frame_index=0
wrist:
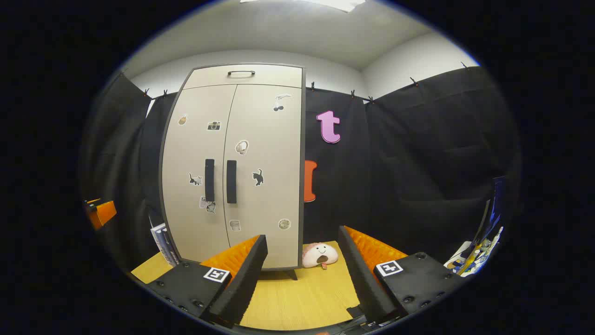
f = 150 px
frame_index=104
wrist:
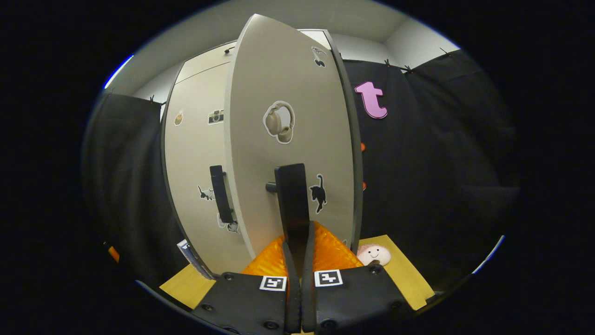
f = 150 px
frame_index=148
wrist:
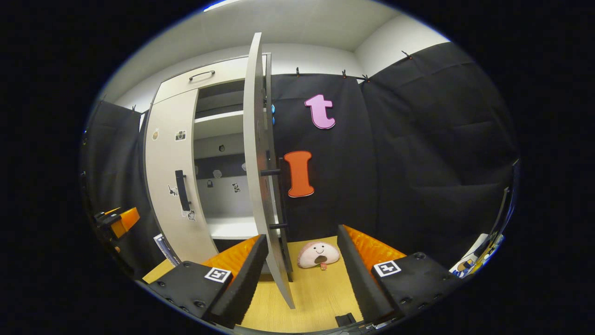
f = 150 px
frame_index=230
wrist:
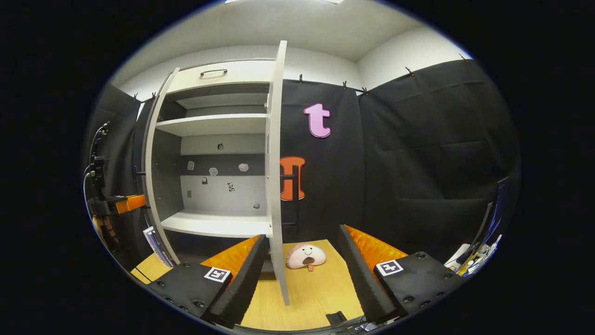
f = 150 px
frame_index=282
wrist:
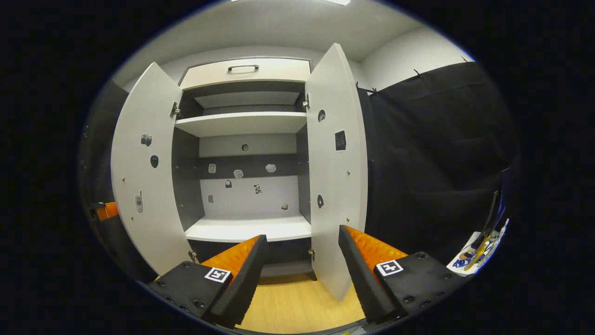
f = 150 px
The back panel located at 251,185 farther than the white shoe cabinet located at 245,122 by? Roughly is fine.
approx. 6 inches
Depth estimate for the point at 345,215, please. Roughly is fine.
approx. 7 inches
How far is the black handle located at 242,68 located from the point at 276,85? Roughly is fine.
approx. 4 inches
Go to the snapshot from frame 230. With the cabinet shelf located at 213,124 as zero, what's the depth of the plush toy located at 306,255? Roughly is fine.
approx. 3 inches
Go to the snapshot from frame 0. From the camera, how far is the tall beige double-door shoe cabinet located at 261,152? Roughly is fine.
approx. 19 inches
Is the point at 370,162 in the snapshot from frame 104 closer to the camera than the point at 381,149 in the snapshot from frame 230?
yes
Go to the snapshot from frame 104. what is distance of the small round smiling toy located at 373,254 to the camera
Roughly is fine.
approx. 12 inches
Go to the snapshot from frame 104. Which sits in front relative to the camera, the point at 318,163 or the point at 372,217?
the point at 318,163
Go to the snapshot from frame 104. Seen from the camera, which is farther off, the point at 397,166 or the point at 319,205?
the point at 397,166
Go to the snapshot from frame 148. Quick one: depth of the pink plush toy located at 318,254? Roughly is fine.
approx. 15 inches
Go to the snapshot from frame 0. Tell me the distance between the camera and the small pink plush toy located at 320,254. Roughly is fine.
approx. 28 inches
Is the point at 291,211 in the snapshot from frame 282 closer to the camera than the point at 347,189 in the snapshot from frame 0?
yes
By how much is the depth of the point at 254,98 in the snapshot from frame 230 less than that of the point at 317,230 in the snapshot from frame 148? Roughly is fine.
8 inches
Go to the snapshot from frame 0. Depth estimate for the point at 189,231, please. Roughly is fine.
approx. 17 inches
